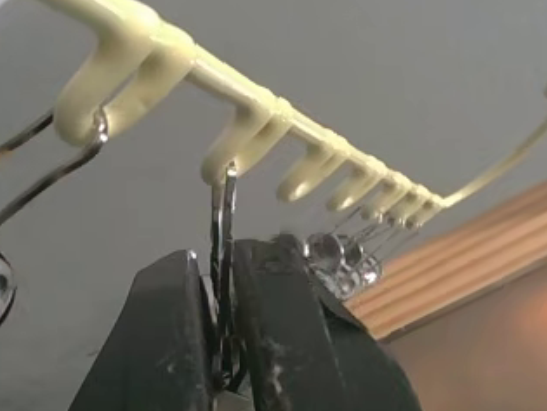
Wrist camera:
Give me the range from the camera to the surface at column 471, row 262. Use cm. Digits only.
46.1
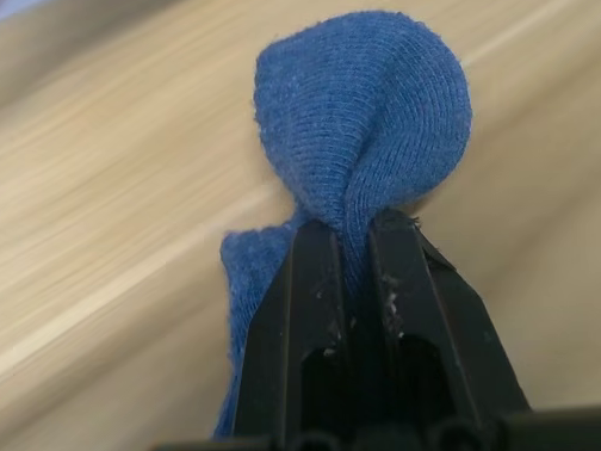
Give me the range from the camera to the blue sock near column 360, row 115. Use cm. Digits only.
9.7
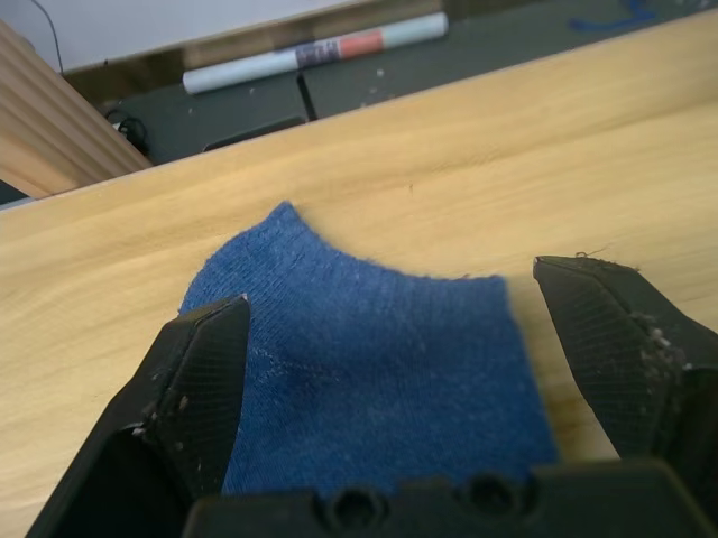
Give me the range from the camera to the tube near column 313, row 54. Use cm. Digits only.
94.8
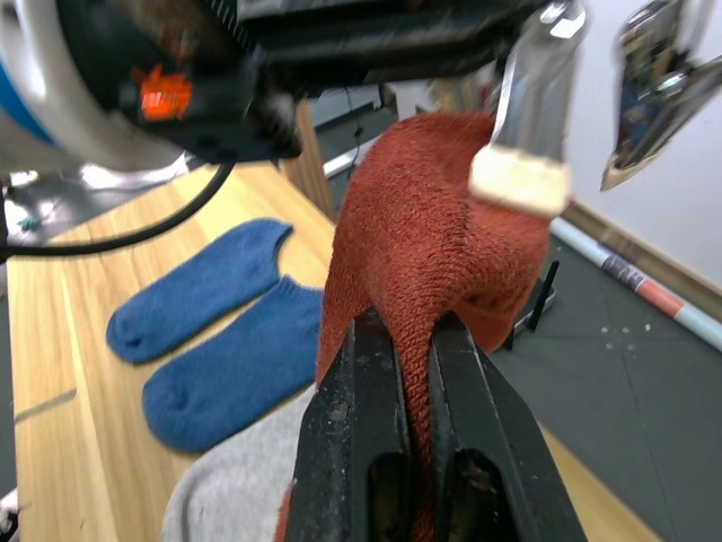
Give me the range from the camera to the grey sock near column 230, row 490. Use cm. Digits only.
26.1
